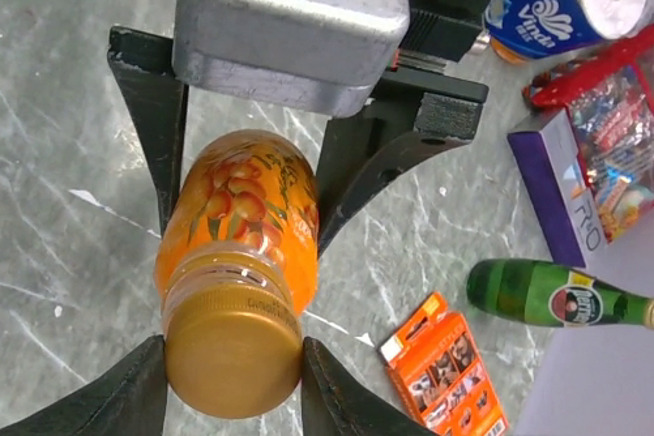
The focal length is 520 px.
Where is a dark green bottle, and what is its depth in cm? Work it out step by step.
Location: (524, 290)
Edge pixels: (561, 326), (566, 267)
Apparent size = sqrt((566 - 561)^2 + (326 - 267)^2) = 59 px
Real size: about 5.7 cm
Depth = focal length * real size / apparent size = 520 * 5.7 / 59 = 50.2 cm
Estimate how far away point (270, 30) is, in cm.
9.0
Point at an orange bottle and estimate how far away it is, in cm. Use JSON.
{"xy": [236, 256], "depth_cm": 15.5}
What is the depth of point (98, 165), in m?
0.381
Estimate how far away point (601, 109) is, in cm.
56.6
